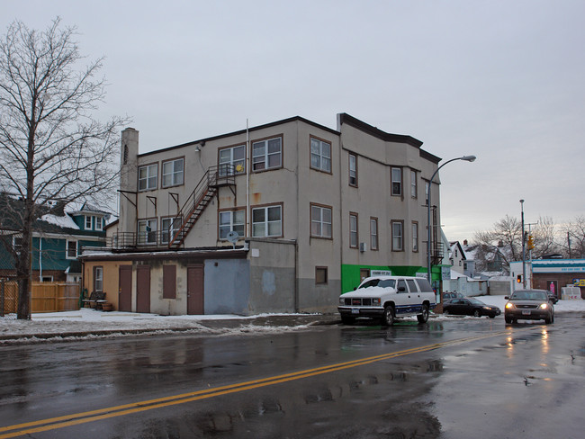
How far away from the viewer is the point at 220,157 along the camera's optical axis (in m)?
30.8

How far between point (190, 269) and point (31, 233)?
9434mm

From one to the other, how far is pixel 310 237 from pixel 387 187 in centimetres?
839

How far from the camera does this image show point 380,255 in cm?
3297

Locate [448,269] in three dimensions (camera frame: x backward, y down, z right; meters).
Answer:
(-39.94, 3.66, 11.43)

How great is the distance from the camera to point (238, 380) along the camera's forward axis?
28.1ft

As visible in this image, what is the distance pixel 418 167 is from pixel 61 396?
31.2 m

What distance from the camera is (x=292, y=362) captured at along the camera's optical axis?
424 inches

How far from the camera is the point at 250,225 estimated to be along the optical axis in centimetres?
2880

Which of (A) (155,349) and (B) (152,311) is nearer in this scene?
(A) (155,349)

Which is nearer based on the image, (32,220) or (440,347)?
(440,347)

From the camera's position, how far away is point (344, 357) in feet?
37.8

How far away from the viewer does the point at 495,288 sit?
7338 cm

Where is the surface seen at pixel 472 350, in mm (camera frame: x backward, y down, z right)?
(-13078, 3138, 4325)

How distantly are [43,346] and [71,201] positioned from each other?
6263 millimetres

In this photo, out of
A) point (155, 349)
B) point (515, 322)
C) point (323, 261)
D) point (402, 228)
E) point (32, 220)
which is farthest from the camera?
point (402, 228)

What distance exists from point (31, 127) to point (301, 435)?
1615 centimetres

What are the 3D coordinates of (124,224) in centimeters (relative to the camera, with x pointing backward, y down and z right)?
(-3534, 32, -1087)

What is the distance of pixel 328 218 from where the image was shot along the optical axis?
29.3 metres

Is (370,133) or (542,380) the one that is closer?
(542,380)

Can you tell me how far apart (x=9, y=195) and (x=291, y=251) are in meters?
12.8

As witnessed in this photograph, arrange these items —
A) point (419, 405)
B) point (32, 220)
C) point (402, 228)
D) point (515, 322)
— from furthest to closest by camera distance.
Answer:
point (402, 228), point (515, 322), point (32, 220), point (419, 405)

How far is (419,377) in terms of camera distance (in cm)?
909
